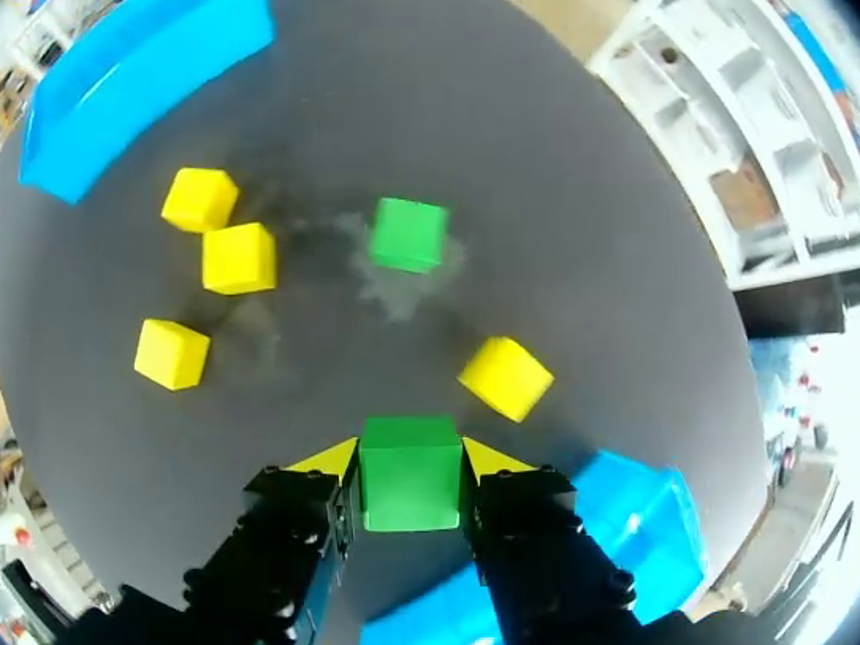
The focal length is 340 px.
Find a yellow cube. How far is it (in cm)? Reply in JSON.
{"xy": [504, 376], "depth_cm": 15.1}
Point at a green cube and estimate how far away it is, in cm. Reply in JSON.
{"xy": [409, 455], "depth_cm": 8.8}
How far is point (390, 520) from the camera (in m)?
0.088
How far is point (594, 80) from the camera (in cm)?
19.9
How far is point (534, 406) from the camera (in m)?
0.181
